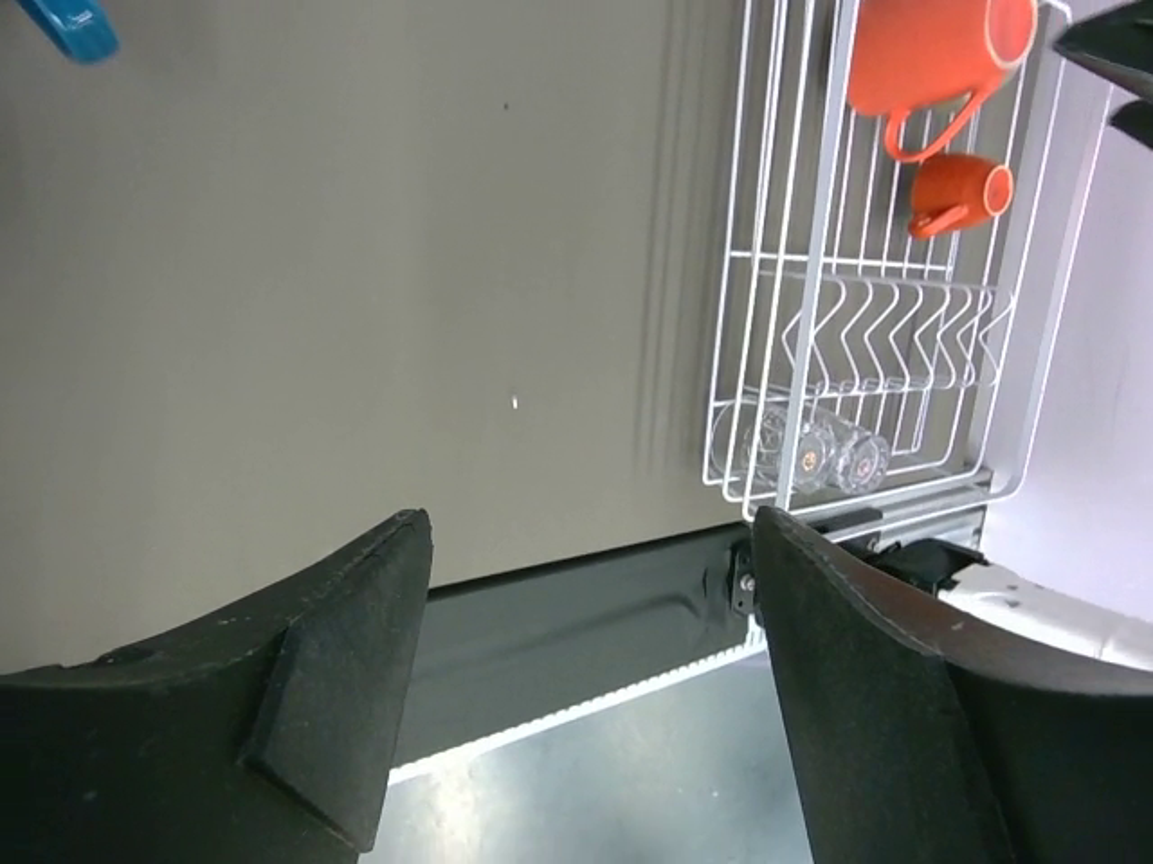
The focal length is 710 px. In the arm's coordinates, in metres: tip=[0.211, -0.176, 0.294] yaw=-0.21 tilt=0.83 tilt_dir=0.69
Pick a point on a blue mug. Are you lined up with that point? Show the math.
Blue mug: at (74, 31)
Where the gripper would land if it went straight down: (300, 363)
Gap right in the picture: about -0.078 m
Gap up in the picture: about 0.127 m
Picture right, in the arm's axes = (cos(yaw), sin(yaw)) = (cos(-0.21), sin(-0.21)) = (0.978, -0.208)
Picture up, in the arm's axes = (-sin(yaw), cos(yaw)) = (0.208, 0.978)
Move = gap right * picture right + gap up * picture up = -0.078 * (0.978, -0.208) + 0.127 * (0.208, 0.978) = (-0.050, 0.140) m
Goal = tip + move = (0.211, -0.176) + (-0.050, 0.140) = (0.161, -0.036) m
Length of the move = sqrt((-0.050)^2 + 0.140^2) = 0.149 m
Lined up (within 0.02 m)? 0.149 >= 0.02, so no
